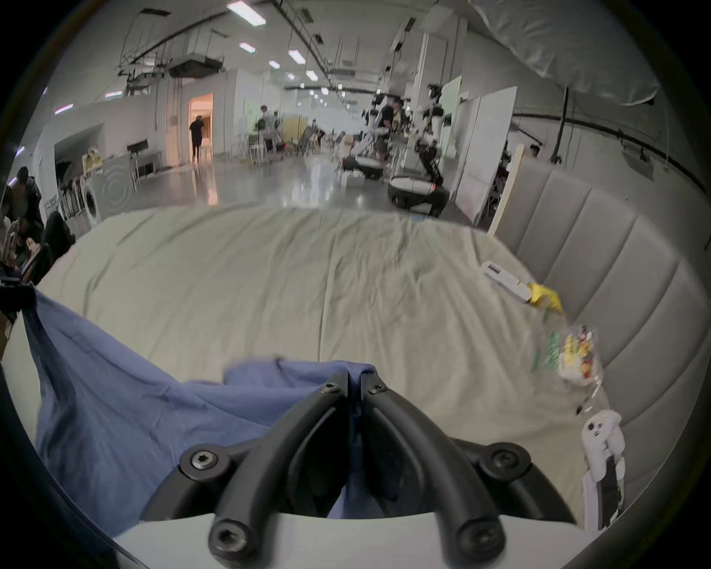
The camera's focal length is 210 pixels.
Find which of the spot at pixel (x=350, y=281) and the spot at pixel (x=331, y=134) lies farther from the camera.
The spot at pixel (x=331, y=134)

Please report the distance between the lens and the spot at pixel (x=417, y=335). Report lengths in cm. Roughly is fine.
31 cm

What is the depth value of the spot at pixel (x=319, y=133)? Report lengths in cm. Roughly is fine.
508 cm

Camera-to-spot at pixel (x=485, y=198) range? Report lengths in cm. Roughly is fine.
192 cm

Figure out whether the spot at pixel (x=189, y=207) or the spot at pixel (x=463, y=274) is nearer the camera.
The spot at pixel (x=463, y=274)

